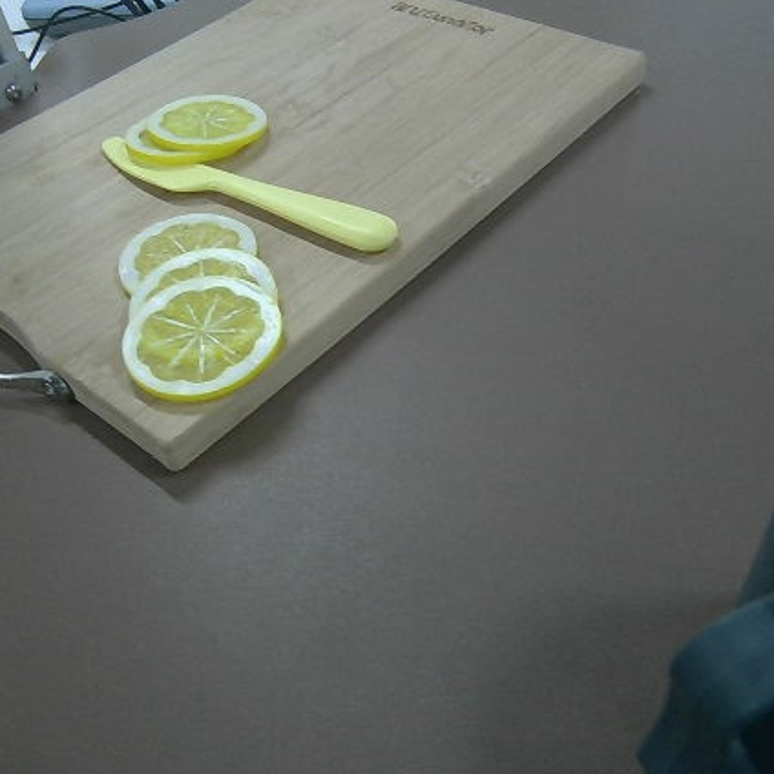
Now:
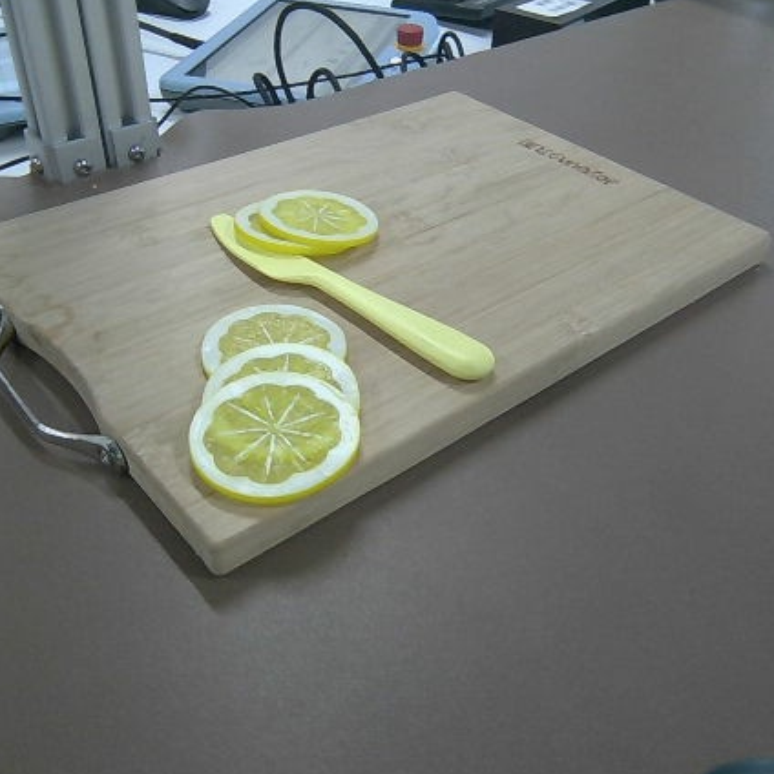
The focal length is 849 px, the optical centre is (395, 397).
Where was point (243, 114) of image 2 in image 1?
[114, 29]
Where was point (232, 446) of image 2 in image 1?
[165, 354]
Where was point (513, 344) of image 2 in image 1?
[415, 209]
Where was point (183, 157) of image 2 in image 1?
[62, 88]
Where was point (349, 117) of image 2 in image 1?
[219, 13]
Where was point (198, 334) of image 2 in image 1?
[113, 259]
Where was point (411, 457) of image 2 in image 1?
[335, 332]
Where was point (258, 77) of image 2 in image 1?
out of view
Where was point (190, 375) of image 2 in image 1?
[114, 298]
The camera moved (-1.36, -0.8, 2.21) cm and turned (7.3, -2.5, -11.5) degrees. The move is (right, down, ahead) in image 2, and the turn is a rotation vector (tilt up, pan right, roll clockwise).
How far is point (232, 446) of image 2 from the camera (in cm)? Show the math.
In image 1: (165, 354)
Lens distortion: small
Without the rotation = (165, 354) rotated by (-7.3, 2.5, 11.5) degrees = (207, 421)
Shift in x = 207 - 232 = -25 px
Pixels from centre = 207 - 395 = -188 px
Depth = (focal length * move right - pixels from centre * move ahead) / shift = (849 * (-1.36) - (-188) * 2.21) / (-25) = (-1154.64 - (-415.48)) / (-25) = -739.16 / (-25) = 29.6 cm
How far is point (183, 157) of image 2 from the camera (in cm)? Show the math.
In image 1: (62, 88)
Lens distortion: small
Without the rotation = (62, 88) rotated by (-7.3, 2.5, 11.5) degrees = (170, 156)
Shift in x = 170 - 183 = -13 px
Pixels from centre = 170 - 395 = -225 px
Depth = (focal length * move right - pixels from centre * move ahead) / shift = (849 * (-1.36) - (-225) * 2.21) / (-13) = (-1154.64 - (-497.25)) / (-13) = -657.39 / (-13) = 50.6 cm
